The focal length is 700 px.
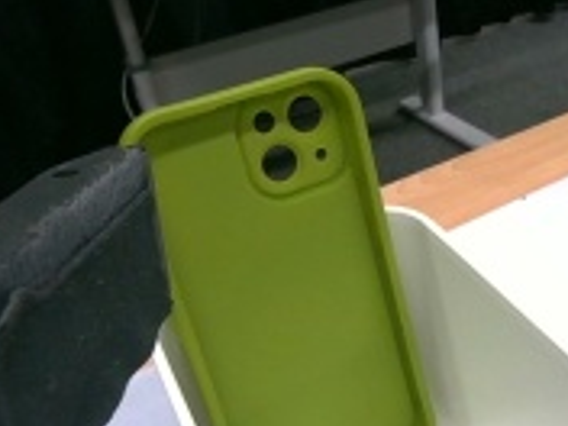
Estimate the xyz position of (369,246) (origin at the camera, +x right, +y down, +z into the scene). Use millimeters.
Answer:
(31, 12, 247)

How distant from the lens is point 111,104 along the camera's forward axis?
6.846ft

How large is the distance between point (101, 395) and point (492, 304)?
0.146 m

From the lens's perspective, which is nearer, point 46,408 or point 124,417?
point 46,408

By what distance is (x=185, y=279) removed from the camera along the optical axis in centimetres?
22.9

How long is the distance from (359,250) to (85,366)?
17.0 centimetres

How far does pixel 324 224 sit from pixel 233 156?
3.8 centimetres

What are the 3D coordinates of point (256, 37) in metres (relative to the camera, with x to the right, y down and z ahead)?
(-0.059, -0.433, 1.773)

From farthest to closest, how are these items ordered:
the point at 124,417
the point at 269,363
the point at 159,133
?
the point at 124,417 > the point at 269,363 > the point at 159,133

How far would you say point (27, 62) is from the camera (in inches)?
75.46

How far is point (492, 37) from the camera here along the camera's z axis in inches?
96.69

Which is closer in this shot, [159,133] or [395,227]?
[159,133]

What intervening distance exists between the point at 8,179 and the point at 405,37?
1118 mm

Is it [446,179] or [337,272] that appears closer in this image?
[337,272]

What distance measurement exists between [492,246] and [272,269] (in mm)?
181

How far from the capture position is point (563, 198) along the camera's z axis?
0.401 meters

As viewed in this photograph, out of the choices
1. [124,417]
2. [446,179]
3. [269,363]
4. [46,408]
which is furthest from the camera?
[446,179]

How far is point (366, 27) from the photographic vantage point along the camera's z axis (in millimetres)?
1857

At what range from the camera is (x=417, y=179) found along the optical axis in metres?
0.490

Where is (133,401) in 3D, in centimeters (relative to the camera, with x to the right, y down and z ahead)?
(-6.6, 8.6, 34.1)

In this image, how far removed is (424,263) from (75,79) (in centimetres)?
190.3

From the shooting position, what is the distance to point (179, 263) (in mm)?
228

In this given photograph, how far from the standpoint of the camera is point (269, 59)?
1813 millimetres
